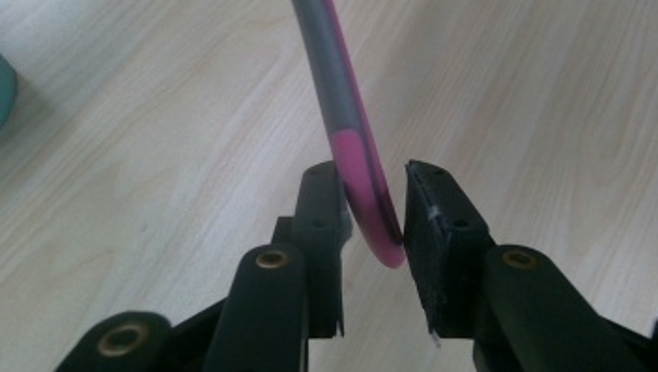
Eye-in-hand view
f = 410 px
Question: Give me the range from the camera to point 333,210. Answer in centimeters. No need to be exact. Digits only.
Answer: 8

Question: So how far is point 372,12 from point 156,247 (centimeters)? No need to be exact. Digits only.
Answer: 15

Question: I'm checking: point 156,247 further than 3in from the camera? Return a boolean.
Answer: true

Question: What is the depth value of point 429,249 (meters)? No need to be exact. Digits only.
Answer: 0.08

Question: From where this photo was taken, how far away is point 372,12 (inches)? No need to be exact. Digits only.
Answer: 8

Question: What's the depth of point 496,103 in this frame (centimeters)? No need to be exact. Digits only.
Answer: 19

